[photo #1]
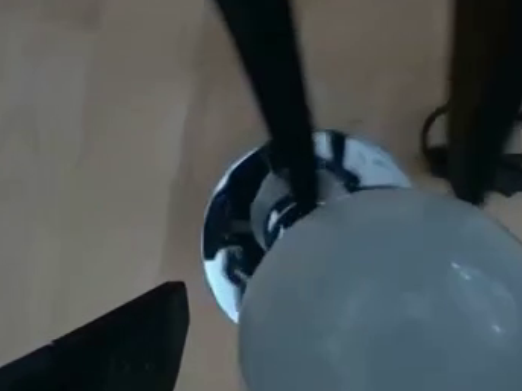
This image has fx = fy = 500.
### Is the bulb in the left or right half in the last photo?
right

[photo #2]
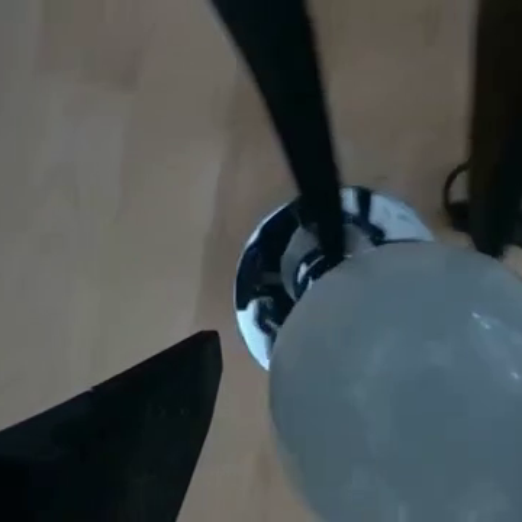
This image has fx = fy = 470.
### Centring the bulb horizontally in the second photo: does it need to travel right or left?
left

